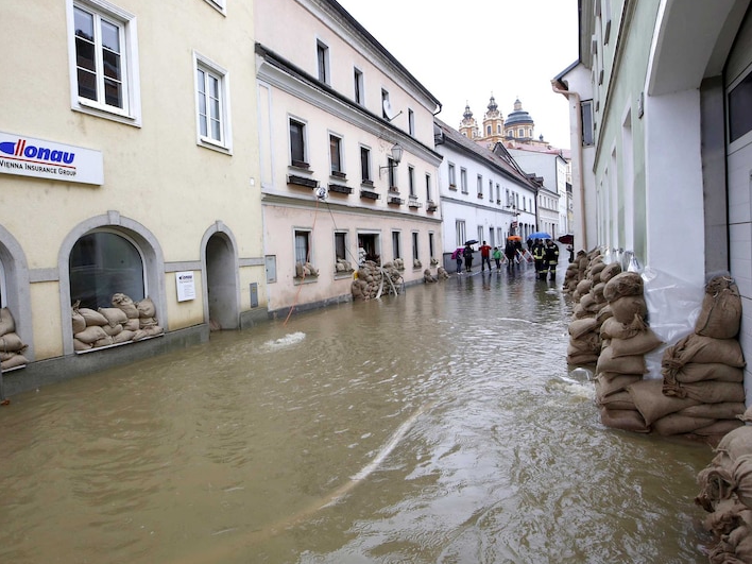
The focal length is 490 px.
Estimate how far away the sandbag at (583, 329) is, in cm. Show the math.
Opposite edges: (568, 331), (597, 323)
Physical span ≈ 38.0 cm
Span in pixels = √((597 − 568)² + (331 − 323)²) = 30 px
Depth = focal length × physical span / span in pixels = 490 × 38.0 / 30 = 620.7 cm
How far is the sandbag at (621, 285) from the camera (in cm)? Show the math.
Opposite edges: (603, 292), (643, 282)
Physical span ≈ 36.7 cm
Span in pixels = √((643 − 603)² + (292 − 282)²) = 41 px
Depth = focal length × physical span / span in pixels = 490 × 36.7 / 41 = 438.6 cm
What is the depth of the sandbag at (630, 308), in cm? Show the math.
Opposite edges: (610, 310), (647, 310)
Physical span ≈ 32.2 cm
Span in pixels = 647 − 610 = 37 px
Depth = focal length × physical span / span in pixels = 490 × 32.2 / 37 = 426.4 cm
